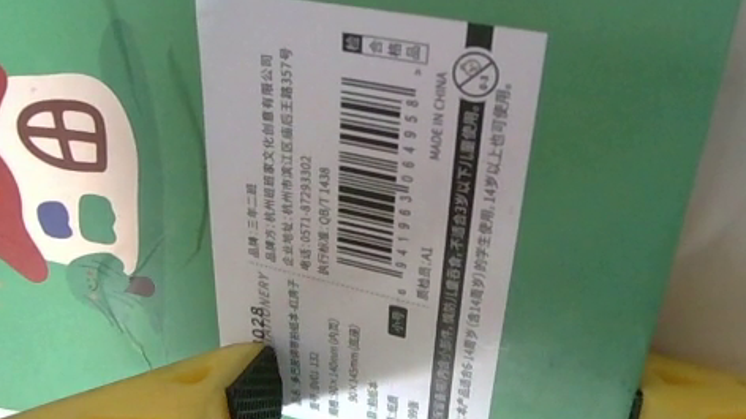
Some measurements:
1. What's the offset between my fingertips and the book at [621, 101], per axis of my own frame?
0.018 m right, 0.049 m up, 0.011 m back
